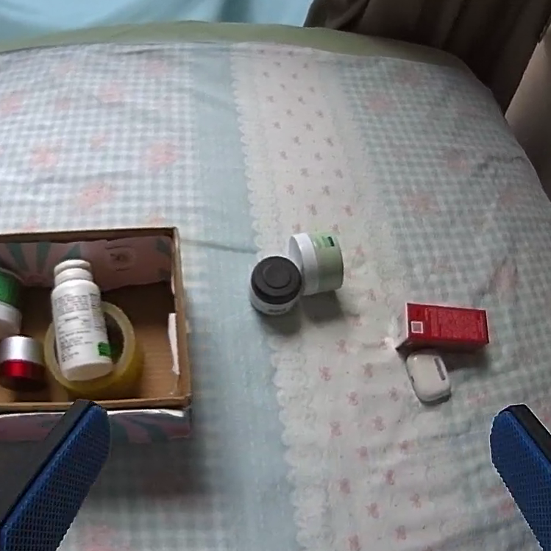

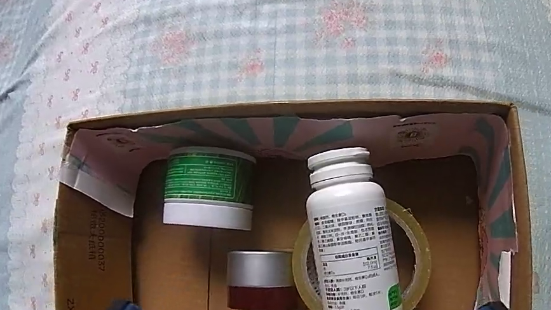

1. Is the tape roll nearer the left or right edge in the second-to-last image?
left
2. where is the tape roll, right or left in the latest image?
right
